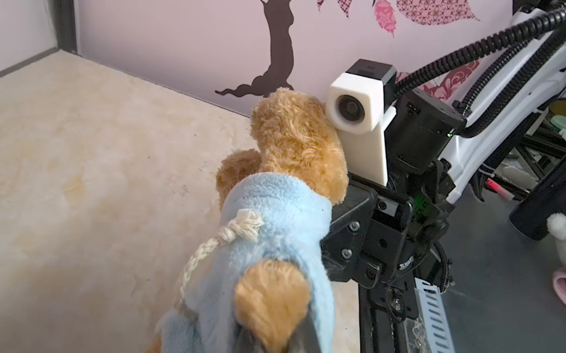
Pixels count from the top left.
Find the distance between the spot at (199, 82) and the spot at (459, 217).
A) 63.8 cm
B) 98.2 cm
C) 151.3 cm
Answer: A
Straight-line distance, the spot at (518, 276) to the spot at (505, 68)?
A) 40.5 cm
B) 75.5 cm
Answer: A
The spot at (107, 25) closer than 200 cm to the lens?
A) No
B) Yes
Answer: B
From where the camera stands, is the spot at (199, 82) or the spot at (105, 167) closer?
A) the spot at (105, 167)
B) the spot at (199, 82)
Answer: A
Quick one: depth of the spot at (505, 68)?
A) 165.8 cm
B) 77.9 cm
C) 36.6 cm
Answer: C
Distance between the spot at (107, 25) and the spot at (419, 108) please
A) 43.3 cm
B) 74.4 cm
Answer: B
The spot at (419, 108) is how far from the camera?
A) 191.3 cm
B) 103.5 cm
C) 56.0 cm
D) 30.3 cm
Answer: D
